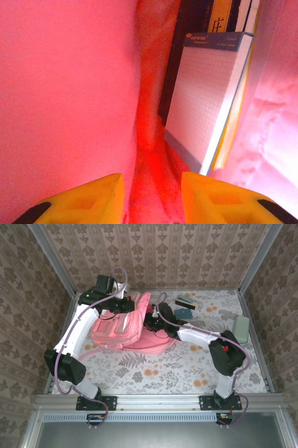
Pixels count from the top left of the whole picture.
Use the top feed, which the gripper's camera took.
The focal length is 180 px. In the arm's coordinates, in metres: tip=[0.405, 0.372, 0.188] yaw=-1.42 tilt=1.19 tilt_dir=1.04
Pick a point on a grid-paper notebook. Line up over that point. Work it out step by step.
Grid-paper notebook: pixel (207, 92)
Going straight down, the gripper lands at: (291, 164)
Error right in the picture ≈ -0.044 m
Error up in the picture ≈ 0.070 m
Picture right, in the arm's axes = (cos(yaw), sin(yaw)) = (cos(-1.42), sin(-1.42)) = (0.150, -0.989)
Picture up, in the arm's axes = (-sin(yaw), cos(yaw)) = (0.989, 0.150)
Move = error right × picture right + error up × picture up = -0.044 × (0.150, -0.989) + 0.070 × (0.989, 0.150) = (0.063, 0.054) m
New position = tip + move = (0.405, 0.372) + (0.063, 0.054) = (0.468, 0.426) m
Distance to move = √(0.063² + 0.054²) = 0.083 m
Lined up before moving (within 0.02 m)? 0.083 ≥ 0.02, so no
